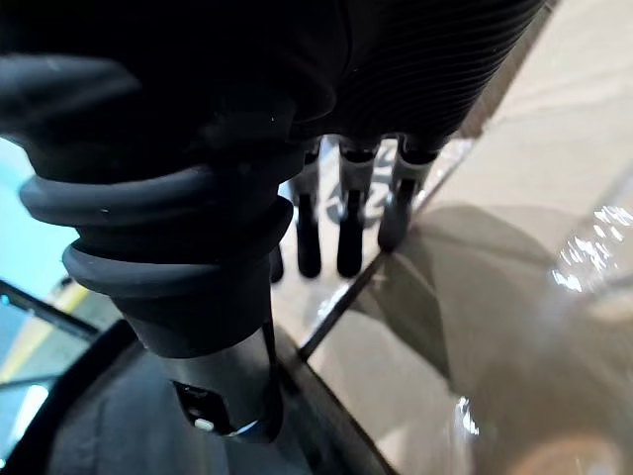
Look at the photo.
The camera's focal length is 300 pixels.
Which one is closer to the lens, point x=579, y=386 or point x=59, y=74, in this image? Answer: point x=59, y=74
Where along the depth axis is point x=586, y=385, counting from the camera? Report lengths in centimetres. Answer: 11.0 cm
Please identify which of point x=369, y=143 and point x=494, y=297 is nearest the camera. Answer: point x=369, y=143
